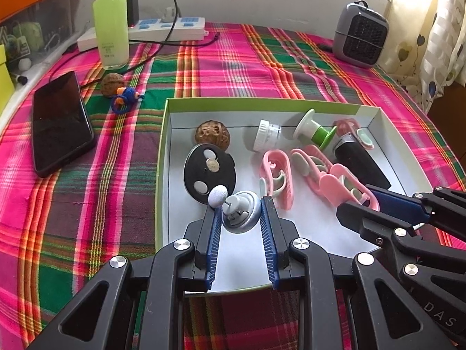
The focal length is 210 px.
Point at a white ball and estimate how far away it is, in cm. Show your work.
Position in the image: (217, 195)
Edge pixels: (210, 205), (224, 186)
Apparent size = sqrt((224 - 210)**2 + (205 - 186)**2) = 24 px
Actual size ~ 1.3 cm
Depth = focal length * actual size / apparent size = 210 * 1.3 / 24 = 11.4 cm
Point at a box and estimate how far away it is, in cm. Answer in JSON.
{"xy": [240, 261], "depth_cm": 12.7}
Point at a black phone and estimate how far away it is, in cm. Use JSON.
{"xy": [62, 127], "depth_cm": 16.3}
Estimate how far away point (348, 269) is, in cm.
6.5
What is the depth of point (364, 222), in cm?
10.5
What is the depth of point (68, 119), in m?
0.170
